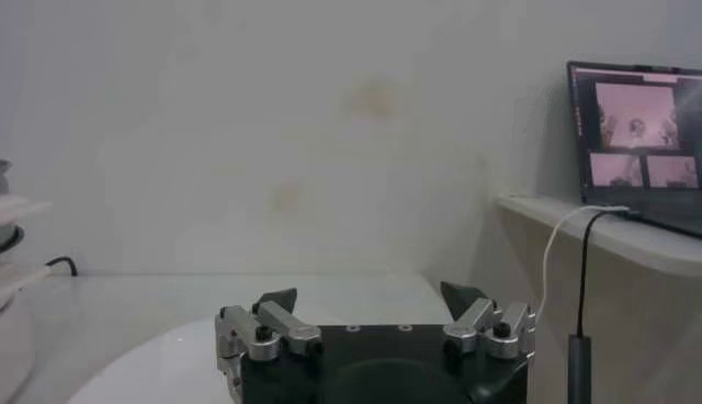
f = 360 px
> What's the camera depth reading for pixel x=214, y=220?
~0.618 meters
> What's the camera depth reading for pixel x=264, y=86?
~0.581 meters
> Pixel x=683, y=243 closer than 0.8 meters to the lens?
yep
> Please report the distance between the lens and pixel x=425, y=148.
~0.638 meters
> What distance is pixel x=264, y=91 from the camera at?
~0.583 meters
> Say the depth of pixel x=350, y=164.
~0.628 meters
> Work out how far pixel x=355, y=224 is from the camera's viewpoint.
~0.653 meters
